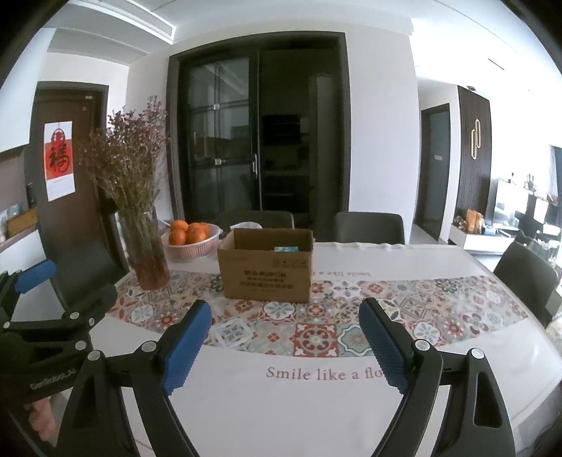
camera depth of the white tablecloth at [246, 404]:
0.290 m
the open cardboard box est. width:
0.232 m
the open cardboard box camera distance:
0.522 m
